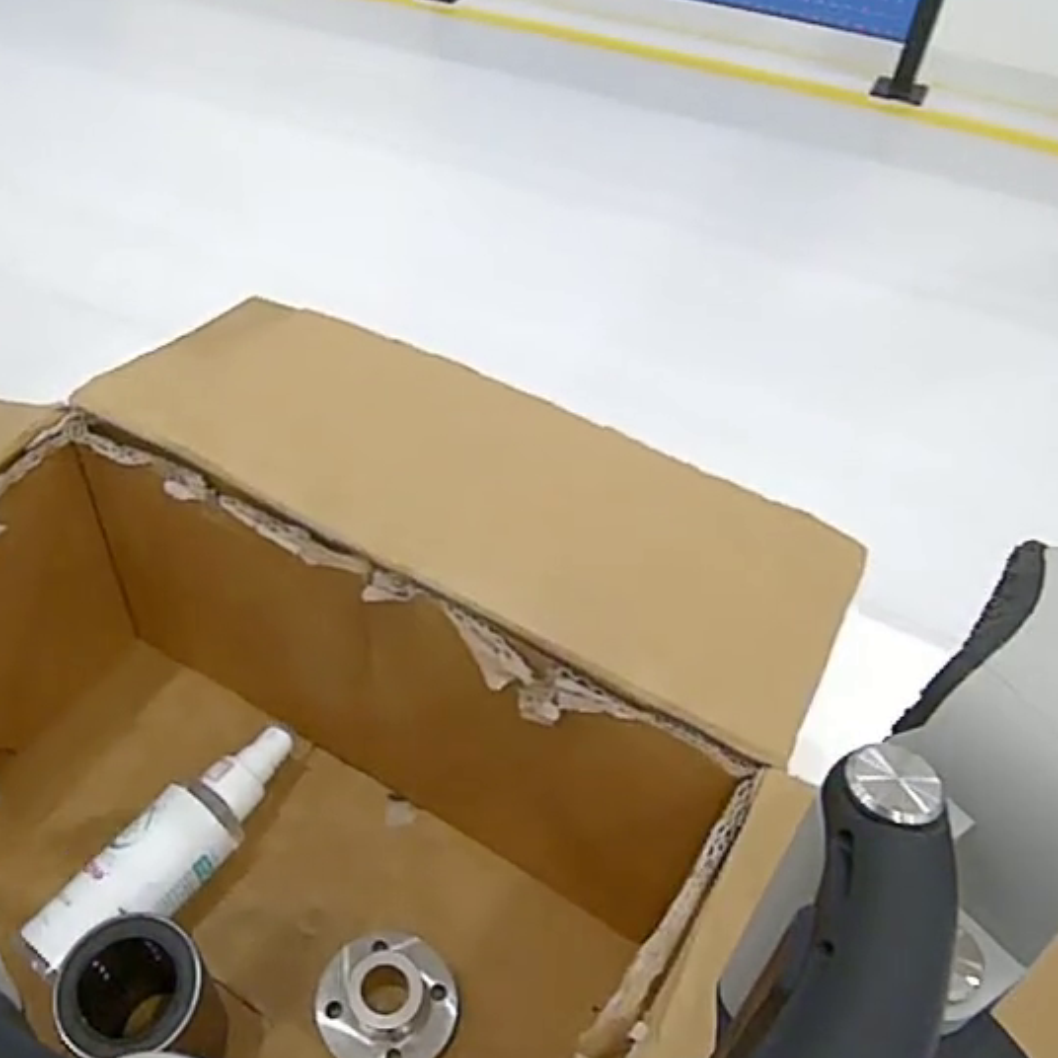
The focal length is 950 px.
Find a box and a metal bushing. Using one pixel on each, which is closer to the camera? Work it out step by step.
Box: pixel (541, 658), depth ≈ 31.3 cm
Metal bushing: pixel (383, 991), depth ≈ 38.4 cm
Comparison: 31.3 < 38.4
Closer: box
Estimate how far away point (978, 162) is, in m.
2.25
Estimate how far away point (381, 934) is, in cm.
39.4
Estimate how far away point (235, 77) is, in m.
2.51
